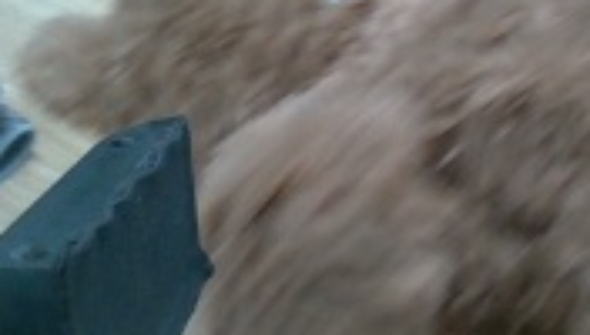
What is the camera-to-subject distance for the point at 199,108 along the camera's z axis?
0.193 metres

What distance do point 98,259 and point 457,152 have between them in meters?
0.085

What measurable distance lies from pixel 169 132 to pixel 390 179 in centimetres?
5.9

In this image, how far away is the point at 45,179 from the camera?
34.8cm

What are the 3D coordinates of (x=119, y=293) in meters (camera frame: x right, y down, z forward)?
(-0.017, 0.012, 0.077)

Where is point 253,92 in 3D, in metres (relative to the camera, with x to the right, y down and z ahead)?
(-0.010, -0.019, 0.189)

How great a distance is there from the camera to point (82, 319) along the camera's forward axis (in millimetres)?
70

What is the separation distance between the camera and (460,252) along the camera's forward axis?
0.454 feet

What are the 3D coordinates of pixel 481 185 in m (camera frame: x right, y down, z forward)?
(0.036, 0.004, 0.139)

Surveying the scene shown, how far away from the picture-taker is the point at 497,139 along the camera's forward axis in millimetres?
138

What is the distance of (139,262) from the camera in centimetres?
8.1

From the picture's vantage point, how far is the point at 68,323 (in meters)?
0.068

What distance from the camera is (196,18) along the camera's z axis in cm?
19.9

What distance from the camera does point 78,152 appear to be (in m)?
0.357

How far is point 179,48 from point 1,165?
0.195 meters
